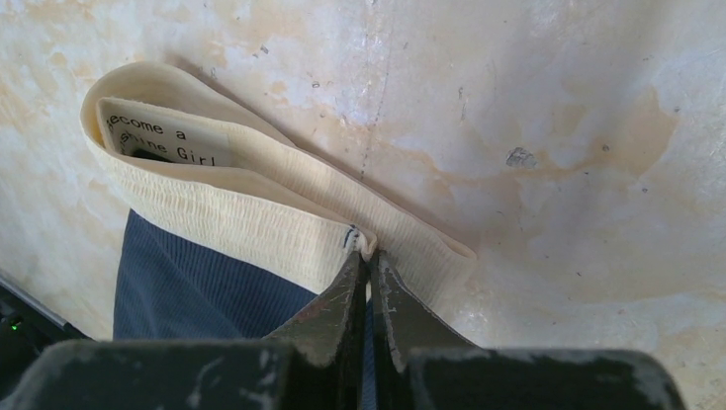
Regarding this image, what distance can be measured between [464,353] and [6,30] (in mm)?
287

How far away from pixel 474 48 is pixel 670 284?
0.079 m

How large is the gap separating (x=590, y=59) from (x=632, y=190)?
34 mm

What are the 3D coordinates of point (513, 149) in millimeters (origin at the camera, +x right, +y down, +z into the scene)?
(41, -15, 113)

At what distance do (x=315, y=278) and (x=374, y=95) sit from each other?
6.9 cm

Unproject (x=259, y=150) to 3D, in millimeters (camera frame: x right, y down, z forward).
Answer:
(-36, -19, 153)

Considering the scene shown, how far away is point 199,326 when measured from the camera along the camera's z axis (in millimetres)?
222

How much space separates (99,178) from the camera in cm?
24.2

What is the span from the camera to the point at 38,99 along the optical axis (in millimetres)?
239

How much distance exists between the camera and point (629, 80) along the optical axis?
0.303 ft

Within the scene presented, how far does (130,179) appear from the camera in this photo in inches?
6.03

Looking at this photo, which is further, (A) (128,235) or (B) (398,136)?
(A) (128,235)

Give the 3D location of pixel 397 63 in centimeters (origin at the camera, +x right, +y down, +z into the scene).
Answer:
(1.0, -4.0, 12.0)

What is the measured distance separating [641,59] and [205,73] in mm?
141

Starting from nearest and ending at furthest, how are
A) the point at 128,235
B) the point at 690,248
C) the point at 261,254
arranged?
the point at 690,248 → the point at 261,254 → the point at 128,235

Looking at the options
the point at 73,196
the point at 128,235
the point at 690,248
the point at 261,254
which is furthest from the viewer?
the point at 73,196

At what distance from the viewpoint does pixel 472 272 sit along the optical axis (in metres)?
0.137

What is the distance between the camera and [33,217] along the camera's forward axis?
322mm

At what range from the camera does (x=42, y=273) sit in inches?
14.48

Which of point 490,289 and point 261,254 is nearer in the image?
point 490,289

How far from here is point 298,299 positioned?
174 millimetres

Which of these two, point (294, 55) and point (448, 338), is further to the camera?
point (294, 55)

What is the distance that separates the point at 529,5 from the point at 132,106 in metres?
0.133
